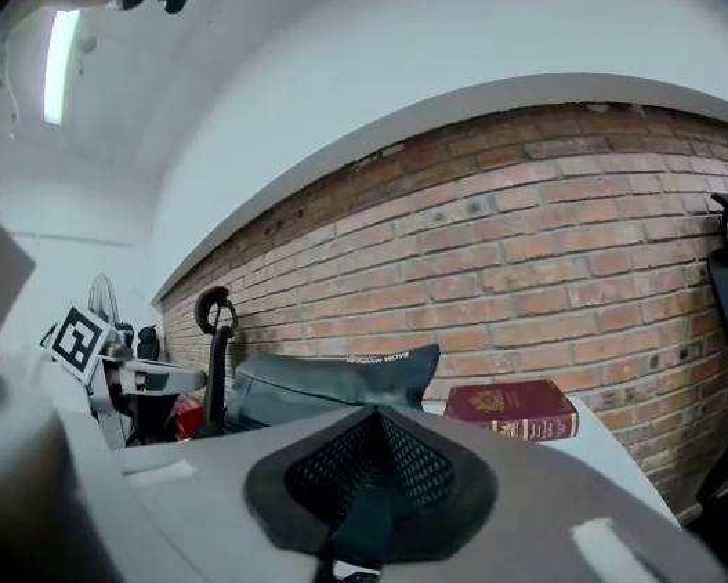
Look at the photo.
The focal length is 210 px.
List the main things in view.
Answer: Brick wall, dark bag-like item, thick book, white table, ceiling light, black-and-white marker
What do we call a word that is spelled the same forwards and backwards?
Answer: It is called a palindrome.
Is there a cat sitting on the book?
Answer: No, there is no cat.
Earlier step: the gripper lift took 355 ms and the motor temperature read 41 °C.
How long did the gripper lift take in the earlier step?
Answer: 355 ms
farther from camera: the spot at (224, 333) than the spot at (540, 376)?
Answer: yep
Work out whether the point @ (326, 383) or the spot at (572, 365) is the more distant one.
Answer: the spot at (572, 365)
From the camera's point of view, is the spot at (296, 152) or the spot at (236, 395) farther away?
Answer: the spot at (296, 152)
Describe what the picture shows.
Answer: A wide-angle view of a room shows a thick maroon book and a dark bag-like item on a white surface beside a brick wall, with robotic-looking equipment on the left.
